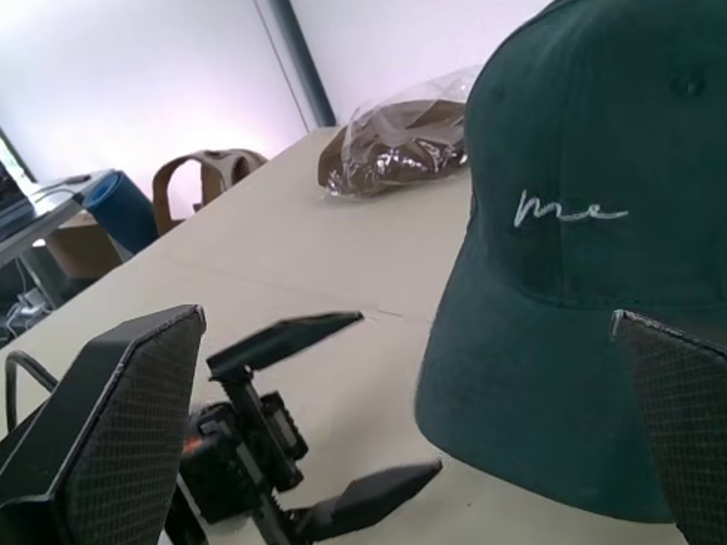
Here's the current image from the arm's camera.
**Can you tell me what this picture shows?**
A dark green baseball cap sits on a pale table near a small black gripper-like device, with a brown item in clear plastic behind it and a rolled blue object off to the left.

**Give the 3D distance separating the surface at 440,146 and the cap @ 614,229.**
It comes to 19.2 inches.

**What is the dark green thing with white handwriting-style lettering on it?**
A baseball cap

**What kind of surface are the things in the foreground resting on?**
They are on a plain, pale cream-coloured tabletop.

